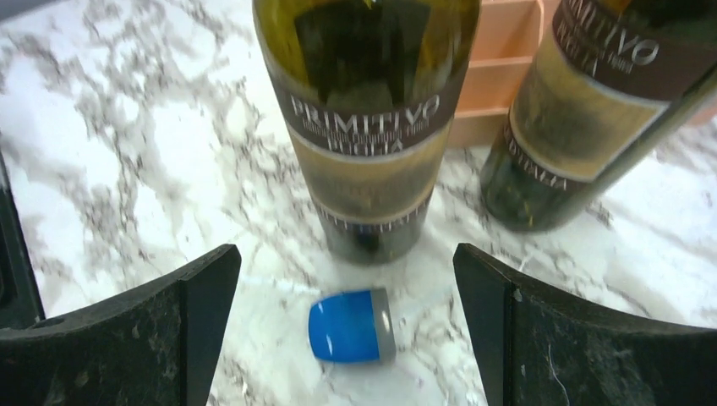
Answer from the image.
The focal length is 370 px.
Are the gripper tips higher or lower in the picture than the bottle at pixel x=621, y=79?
lower
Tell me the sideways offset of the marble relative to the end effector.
172 mm left
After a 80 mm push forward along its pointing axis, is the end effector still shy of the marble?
yes
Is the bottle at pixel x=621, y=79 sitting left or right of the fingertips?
right
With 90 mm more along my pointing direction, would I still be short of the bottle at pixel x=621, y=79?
no
